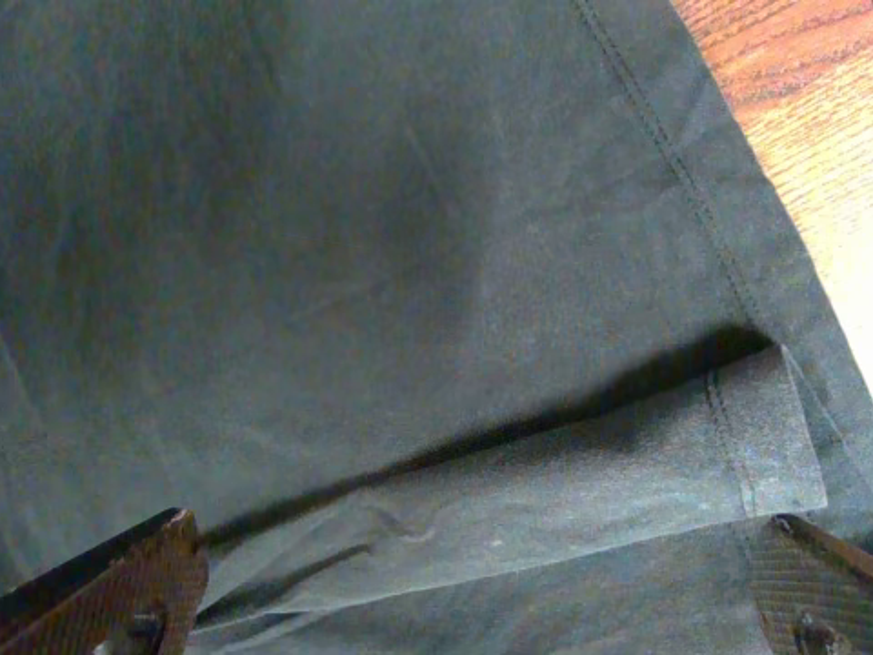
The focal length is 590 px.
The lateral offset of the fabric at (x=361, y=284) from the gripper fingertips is 4.8 centimetres left.
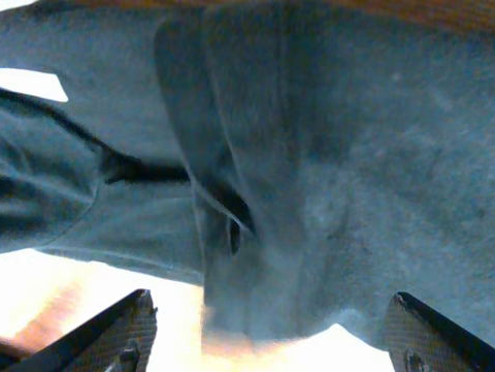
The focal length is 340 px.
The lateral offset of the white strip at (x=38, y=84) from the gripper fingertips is 10.9 centimetres left.
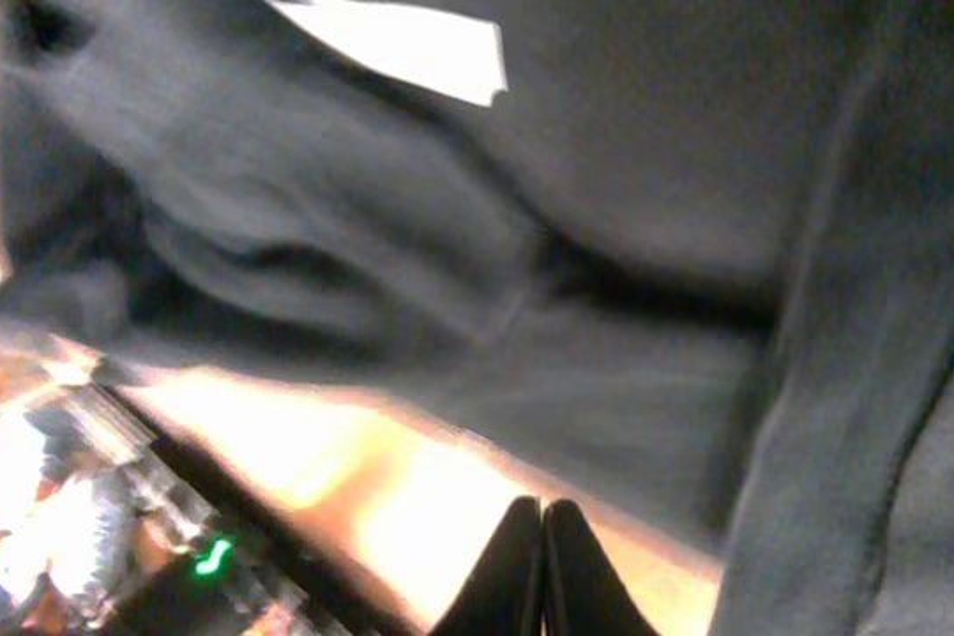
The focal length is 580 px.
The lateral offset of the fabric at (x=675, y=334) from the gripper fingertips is 2.7 centimetres right.
